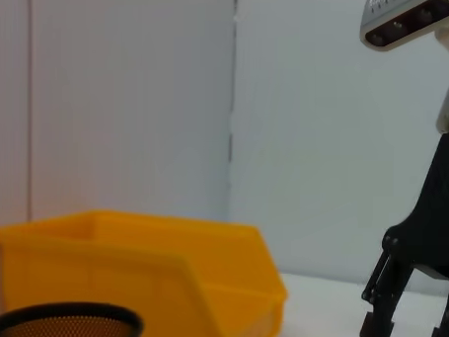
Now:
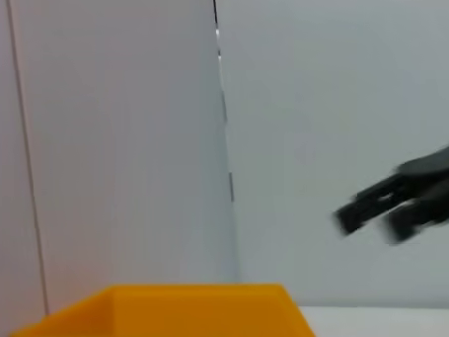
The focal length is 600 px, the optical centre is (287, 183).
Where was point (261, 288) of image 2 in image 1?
[238, 229]
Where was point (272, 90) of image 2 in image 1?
[284, 58]
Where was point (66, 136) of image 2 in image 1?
[73, 57]
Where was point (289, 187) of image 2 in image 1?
[286, 155]
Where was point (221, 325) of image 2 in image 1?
[194, 260]
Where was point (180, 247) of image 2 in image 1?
[170, 192]
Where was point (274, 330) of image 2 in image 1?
[244, 271]
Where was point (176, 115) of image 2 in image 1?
[185, 64]
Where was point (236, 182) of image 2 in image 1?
[236, 144]
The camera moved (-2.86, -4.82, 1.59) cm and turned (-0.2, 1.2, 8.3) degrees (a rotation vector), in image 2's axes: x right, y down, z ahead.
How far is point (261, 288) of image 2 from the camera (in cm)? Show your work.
Same point in image 1: (238, 229)
Lens distortion: small
Without the rotation = (238, 229) rotated by (0.2, -1.2, -8.3) degrees = (232, 234)
Shift in y = 234 - 288 = -54 px
Pixels from centre = 234 - 183 = 51 px
Depth = (focal length × move down - pixels from centre × move ahead) / shift = (600 × (-4.82) - 51 × 1.59) / (-54) = (-2892 - 81.09) / (-54) = -2973.09 / (-54) = 55.1 cm
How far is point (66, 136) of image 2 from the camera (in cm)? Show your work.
Same point in image 1: (73, 57)
Lens distortion: small
Without the rotation = (73, 57) rotated by (0.2, -1.2, -8.3) degrees = (42, 87)
Shift in y = 87 - 136 = -49 px
Pixels from centre = 87 - 183 = -96 px
Depth = (focal length × move down - pixels from centre × move ahead) / shift = (600 × (-4.82) - (-96) × 1.59) / (-49) = (-2892 - (-152.64)) / (-49) = -2739.36 / (-49) = 55.9 cm
